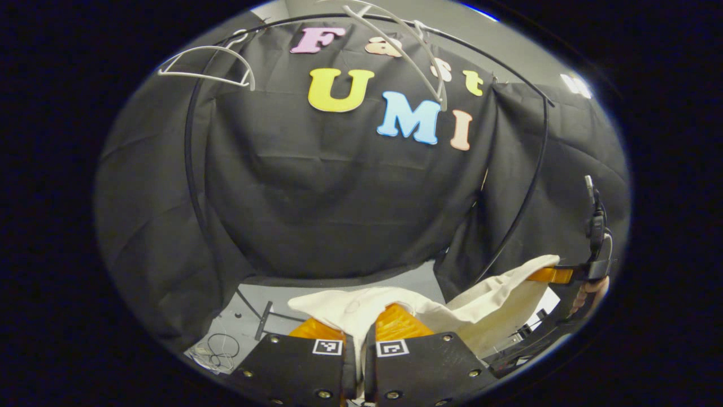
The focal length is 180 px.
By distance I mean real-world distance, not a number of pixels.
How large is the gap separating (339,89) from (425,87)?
20.06 inches

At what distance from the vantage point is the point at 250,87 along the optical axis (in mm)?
586

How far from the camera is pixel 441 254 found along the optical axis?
1.519 meters

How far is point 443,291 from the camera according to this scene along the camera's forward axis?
1.226 meters

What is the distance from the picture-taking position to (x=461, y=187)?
1.152 meters

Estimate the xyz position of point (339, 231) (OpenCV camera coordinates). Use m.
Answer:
(-0.129, 0.172, 1.053)

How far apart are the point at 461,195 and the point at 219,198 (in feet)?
5.107

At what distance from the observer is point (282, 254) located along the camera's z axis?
100.2cm

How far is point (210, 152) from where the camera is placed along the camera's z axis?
0.641 metres

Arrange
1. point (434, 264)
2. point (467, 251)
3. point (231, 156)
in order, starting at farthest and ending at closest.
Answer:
point (434, 264), point (467, 251), point (231, 156)

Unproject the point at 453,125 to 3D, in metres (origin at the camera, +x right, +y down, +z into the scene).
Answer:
(0.591, -0.586, 0.938)

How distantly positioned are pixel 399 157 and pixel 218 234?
1107mm

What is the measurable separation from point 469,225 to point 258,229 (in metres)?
1.546

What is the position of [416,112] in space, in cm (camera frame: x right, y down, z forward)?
(31.4, -60.3, 86.9)

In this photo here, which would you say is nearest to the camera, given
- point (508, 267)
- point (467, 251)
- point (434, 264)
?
point (508, 267)

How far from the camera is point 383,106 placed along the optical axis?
0.821 m

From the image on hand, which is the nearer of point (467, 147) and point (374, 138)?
point (374, 138)

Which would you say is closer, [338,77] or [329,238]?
[338,77]

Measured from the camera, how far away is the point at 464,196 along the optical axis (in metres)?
1.182

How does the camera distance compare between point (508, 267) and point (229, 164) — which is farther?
point (508, 267)

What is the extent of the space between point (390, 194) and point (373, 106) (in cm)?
57.7

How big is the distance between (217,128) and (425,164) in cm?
119.6

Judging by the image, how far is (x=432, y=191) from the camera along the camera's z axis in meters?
1.128
